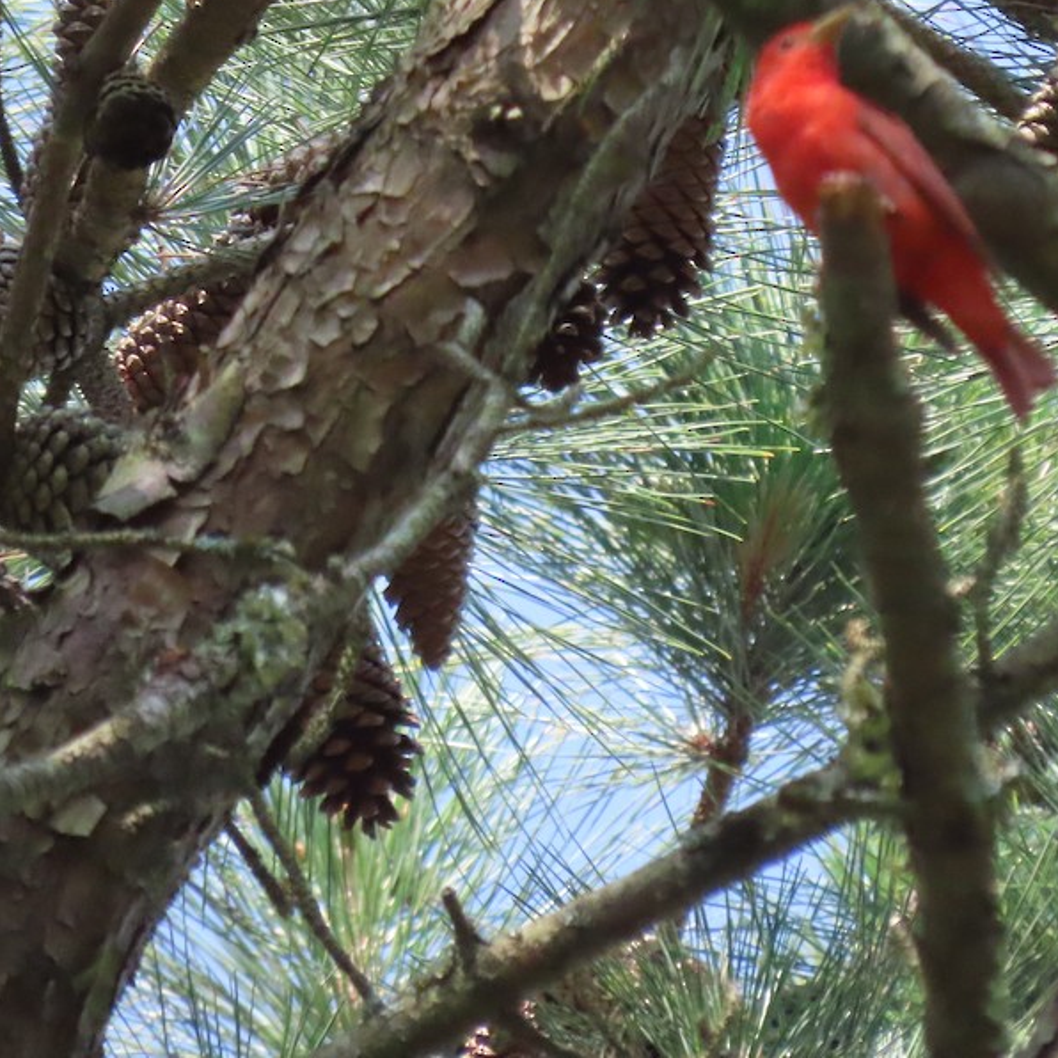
[request] How far into the scene is point [505, 64], counting from the camera? No need to be exact.
[reply] 1.11m
[request] please estimate depth for the red bird at [906, 189]
No need to be exact.
[reply] 1.05m
[request] What distance separates the pine cone at [664, 236] from the camera? No need to be exact.
[reply] 1.32m
[request] Camera-to-point [476, 320] range? No need to be exact.
[reply] 1.08m
[request] What is the depth value of point [533, 515]? No need to be exact.
[reply] 1.54m
[request] Could you tell me how far apart the pine cone at [664, 236] and the red bird at [906, 189] really are? No need to be exact.
[reply] 0.29m
[request] Compute the depth of point [39, 497] in camera coordinates. No need to be exact.
[reply] 1.12m
